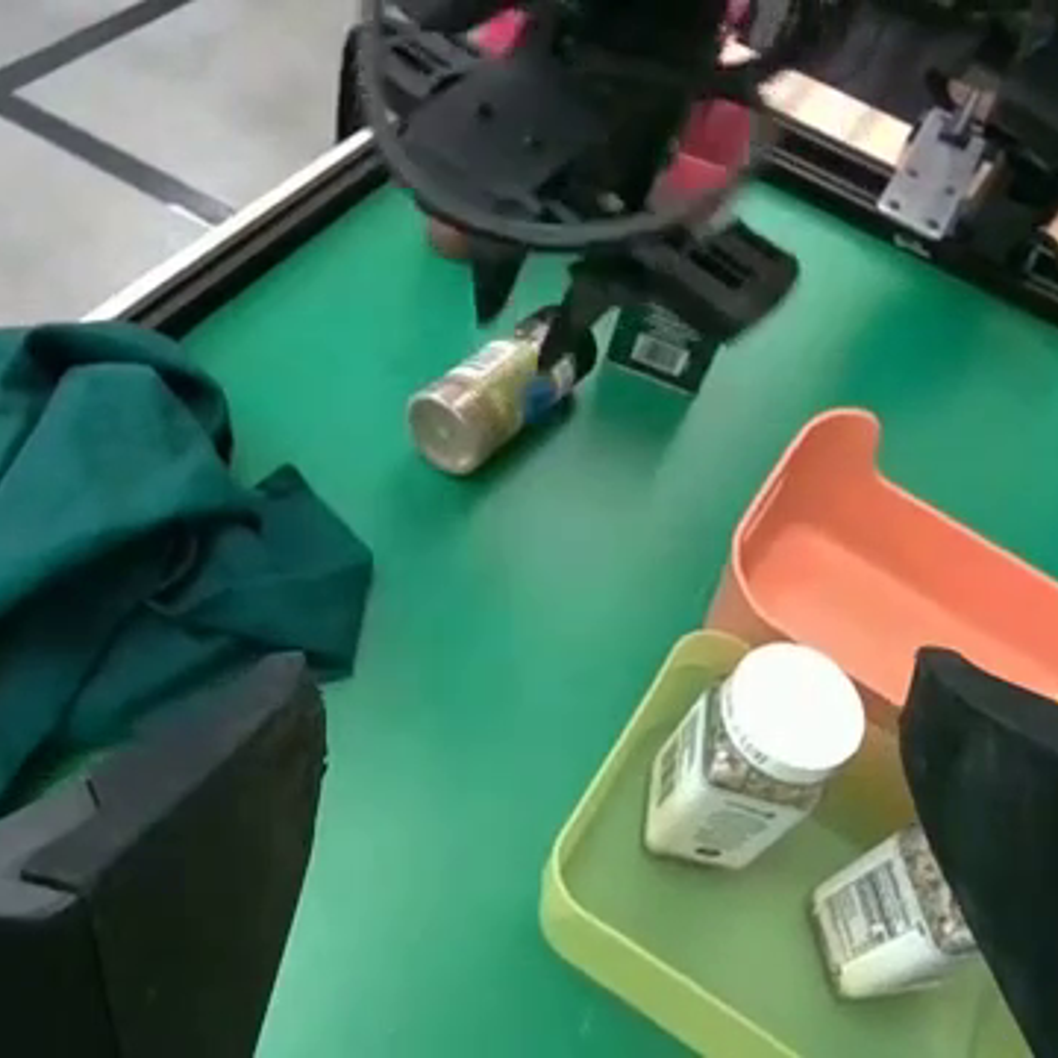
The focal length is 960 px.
Is the spice jar at (x=771, y=730) skinnier than 3 centimeters? (yes/no)
=> no
How must the spice jar at (x=771, y=730) translate in the camera frame (left/right, up/down, forward/back) to arrive where the orange bin at (x=862, y=577) is?
=> right: 9.6 centimeters, then up: 4.2 centimeters, then forward: 18.7 centimeters
